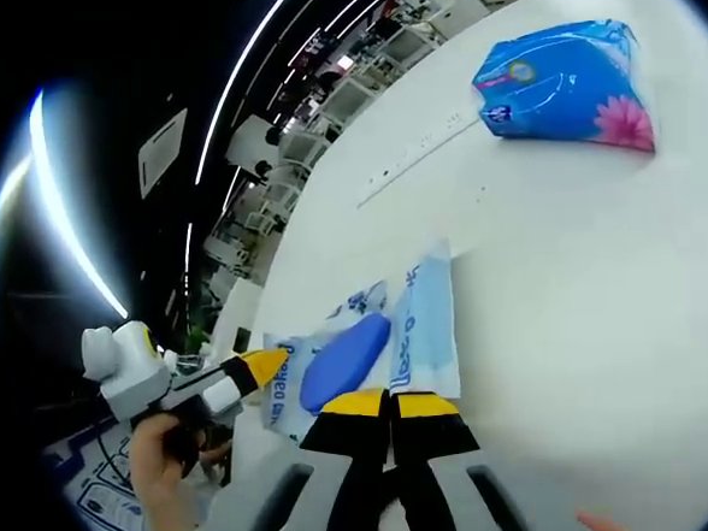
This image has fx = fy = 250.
Comparing how far the spot at (x=308, y=66) and the spot at (x=234, y=166) are from the camera, the nearer is the spot at (x=308, y=66).
The spot at (x=553, y=328) appears at a camera distance of 9.4 centimetres.
Taking depth into account, the spot at (x=553, y=328) and the spot at (x=283, y=188) are 356.1 centimetres apart.
The spot at (x=462, y=347) sits 13.5 centimetres from the camera.
From the viewpoint of this photo, the spot at (x=283, y=188) is 330.8 centimetres away.
From the viewpoint of this photo, the spot at (x=489, y=436) is 9.4 centimetres away.
